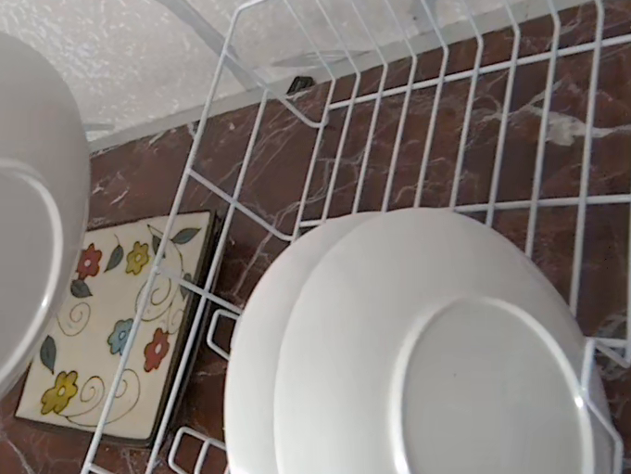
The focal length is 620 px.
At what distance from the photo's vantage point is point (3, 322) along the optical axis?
0.25 metres

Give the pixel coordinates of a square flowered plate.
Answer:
[121, 329]

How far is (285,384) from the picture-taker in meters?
0.27

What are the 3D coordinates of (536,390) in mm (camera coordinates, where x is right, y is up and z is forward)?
(92, -64, 317)

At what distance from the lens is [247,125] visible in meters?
0.67

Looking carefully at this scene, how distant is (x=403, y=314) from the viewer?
0.29 meters

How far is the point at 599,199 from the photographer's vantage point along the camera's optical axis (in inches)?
16.98

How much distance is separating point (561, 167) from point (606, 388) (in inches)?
5.50

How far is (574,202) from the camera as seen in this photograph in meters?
0.43

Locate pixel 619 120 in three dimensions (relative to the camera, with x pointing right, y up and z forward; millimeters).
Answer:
(183, 71, 464)

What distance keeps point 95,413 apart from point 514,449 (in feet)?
1.23

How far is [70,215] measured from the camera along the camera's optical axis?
272mm

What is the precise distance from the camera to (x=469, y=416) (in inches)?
11.50

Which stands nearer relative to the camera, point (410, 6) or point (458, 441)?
point (458, 441)

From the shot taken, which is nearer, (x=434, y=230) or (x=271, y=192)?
(x=434, y=230)

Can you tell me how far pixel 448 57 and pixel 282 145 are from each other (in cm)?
16.6

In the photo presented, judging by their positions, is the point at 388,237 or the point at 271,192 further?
the point at 271,192

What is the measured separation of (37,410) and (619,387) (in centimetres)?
47.9
